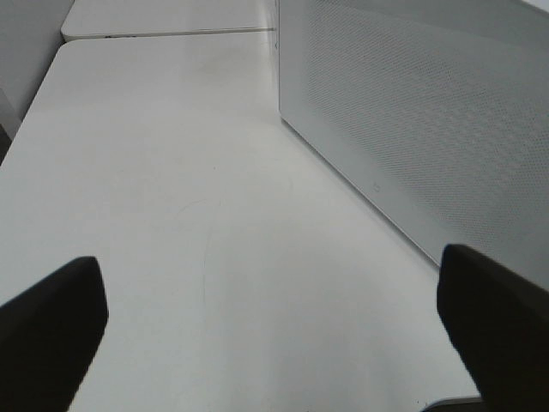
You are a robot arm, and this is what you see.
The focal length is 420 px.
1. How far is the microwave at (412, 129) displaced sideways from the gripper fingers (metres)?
0.12 m to the right
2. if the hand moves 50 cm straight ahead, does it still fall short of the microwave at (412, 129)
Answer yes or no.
no
